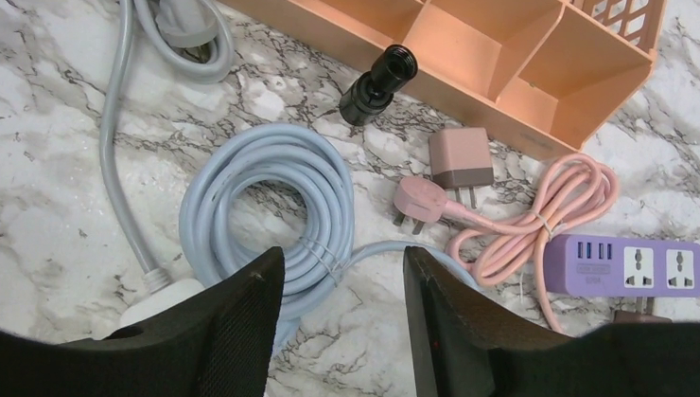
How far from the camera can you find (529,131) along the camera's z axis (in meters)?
0.31

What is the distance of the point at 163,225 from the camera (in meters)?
0.26

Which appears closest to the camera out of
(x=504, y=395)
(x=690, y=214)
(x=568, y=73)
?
(x=504, y=395)

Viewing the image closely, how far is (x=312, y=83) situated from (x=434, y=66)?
9.0 cm

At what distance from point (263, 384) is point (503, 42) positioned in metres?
0.30

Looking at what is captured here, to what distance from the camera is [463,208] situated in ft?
0.96

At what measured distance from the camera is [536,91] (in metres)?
0.35

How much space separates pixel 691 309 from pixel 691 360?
0.48 m

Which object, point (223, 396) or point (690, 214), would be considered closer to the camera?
point (223, 396)

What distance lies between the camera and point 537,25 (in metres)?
0.27

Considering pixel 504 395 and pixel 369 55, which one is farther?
pixel 369 55

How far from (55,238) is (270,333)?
196mm

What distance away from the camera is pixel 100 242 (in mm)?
252

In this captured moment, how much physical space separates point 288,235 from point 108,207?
11.2cm

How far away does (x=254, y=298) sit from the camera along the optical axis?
0.345 ft

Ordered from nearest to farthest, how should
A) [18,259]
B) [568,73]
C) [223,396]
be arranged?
1. [223,396]
2. [18,259]
3. [568,73]

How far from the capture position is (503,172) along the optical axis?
338mm

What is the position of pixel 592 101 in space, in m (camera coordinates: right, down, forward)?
(0.192, -0.076, 0.317)

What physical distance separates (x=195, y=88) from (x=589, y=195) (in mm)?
313

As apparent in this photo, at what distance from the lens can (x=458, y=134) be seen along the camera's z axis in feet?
0.98

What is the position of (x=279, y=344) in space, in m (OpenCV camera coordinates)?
(-0.041, 0.086, 0.241)

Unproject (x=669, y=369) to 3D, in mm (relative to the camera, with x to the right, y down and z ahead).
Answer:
(25, 13, 31)

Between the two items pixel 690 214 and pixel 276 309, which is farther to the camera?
pixel 690 214
